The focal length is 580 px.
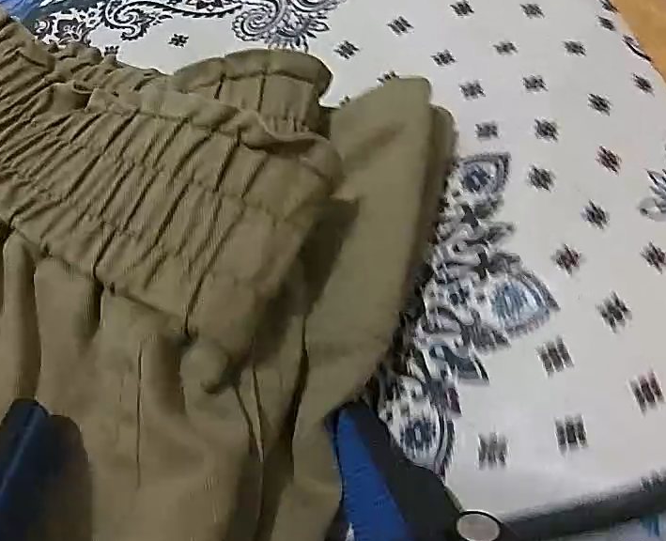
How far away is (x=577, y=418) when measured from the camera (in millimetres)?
111

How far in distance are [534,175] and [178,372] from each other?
10.1 centimetres

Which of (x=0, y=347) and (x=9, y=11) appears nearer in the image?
(x=0, y=347)

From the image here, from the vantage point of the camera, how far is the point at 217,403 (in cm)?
10.7

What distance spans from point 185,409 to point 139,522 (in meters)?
0.024

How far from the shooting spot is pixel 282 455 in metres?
0.111

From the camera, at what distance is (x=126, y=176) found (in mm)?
125

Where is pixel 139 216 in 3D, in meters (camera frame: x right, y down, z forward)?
(-0.041, -0.012, 0.120)

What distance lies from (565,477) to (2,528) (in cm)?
10.3

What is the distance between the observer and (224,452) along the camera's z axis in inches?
4.01

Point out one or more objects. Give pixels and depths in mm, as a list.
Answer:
- bedspread [580, 177]: 140 mm

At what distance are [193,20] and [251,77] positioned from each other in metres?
0.087

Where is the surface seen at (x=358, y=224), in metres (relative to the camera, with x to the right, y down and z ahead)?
(0.006, -0.010, 0.133)

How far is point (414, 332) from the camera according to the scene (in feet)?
0.436

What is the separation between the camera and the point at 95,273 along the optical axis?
114 millimetres

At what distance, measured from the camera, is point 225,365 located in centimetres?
11.0

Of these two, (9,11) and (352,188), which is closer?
(352,188)

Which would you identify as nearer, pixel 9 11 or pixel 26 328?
pixel 26 328
